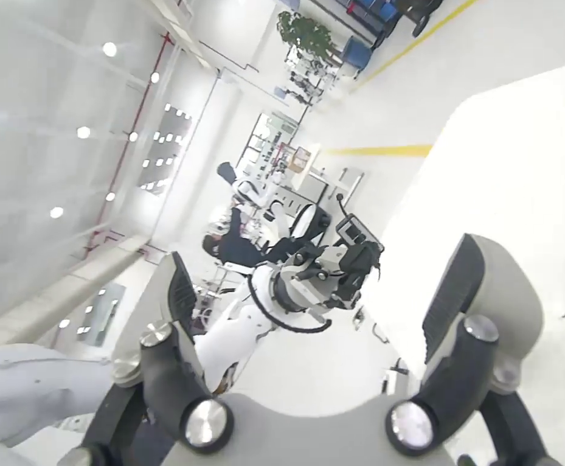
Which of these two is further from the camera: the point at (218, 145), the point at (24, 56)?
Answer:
point at (218, 145)
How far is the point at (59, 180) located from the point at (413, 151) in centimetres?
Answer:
630
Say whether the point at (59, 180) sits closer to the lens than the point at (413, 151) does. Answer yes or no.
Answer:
no
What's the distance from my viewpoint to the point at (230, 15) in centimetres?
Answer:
661
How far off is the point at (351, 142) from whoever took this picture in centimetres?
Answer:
395
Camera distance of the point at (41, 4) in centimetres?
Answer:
432
